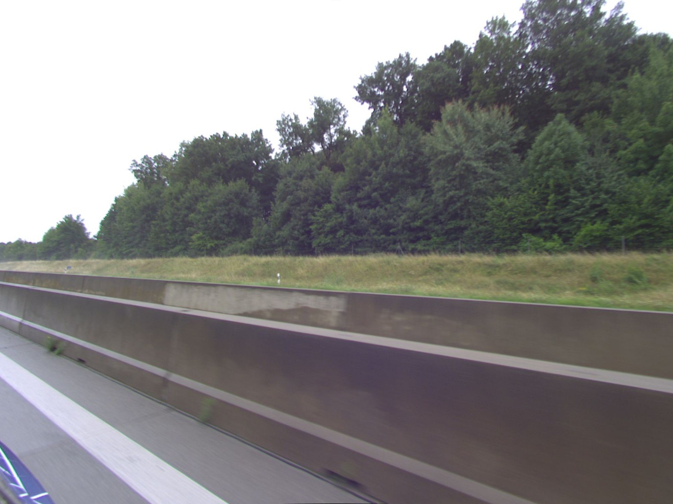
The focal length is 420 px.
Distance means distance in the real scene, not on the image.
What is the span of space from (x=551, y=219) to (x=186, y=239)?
2262 inches

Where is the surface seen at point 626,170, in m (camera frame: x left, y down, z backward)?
(-22.81, -6.23, -32.87)

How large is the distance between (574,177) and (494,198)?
655cm

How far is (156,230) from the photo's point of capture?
79659 mm

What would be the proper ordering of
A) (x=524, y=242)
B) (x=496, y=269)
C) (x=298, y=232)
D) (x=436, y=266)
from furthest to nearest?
(x=298, y=232)
(x=524, y=242)
(x=436, y=266)
(x=496, y=269)

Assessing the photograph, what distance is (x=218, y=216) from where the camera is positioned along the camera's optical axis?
6705 centimetres

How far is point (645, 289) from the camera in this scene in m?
20.8

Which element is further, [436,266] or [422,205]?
[422,205]

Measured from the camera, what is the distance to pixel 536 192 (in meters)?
34.2

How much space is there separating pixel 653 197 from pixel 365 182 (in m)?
25.5

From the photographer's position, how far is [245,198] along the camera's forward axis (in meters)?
69.0

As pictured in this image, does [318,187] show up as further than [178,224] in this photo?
No

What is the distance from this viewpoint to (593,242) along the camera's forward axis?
103ft

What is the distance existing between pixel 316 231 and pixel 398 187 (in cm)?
1219

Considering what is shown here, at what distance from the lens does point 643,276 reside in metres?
21.3

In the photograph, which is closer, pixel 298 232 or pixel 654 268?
pixel 654 268

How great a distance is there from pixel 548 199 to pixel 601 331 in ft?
114

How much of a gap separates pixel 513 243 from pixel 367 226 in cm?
1498

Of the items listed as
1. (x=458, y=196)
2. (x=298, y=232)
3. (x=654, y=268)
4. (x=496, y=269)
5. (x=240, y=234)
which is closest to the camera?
(x=654, y=268)

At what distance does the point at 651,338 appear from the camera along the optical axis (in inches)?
160

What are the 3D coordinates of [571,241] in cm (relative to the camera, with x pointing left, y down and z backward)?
(-1913, -85, -3405)

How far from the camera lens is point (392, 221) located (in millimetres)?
43277

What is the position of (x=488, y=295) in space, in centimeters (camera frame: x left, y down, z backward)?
(-765, 212, -2108)
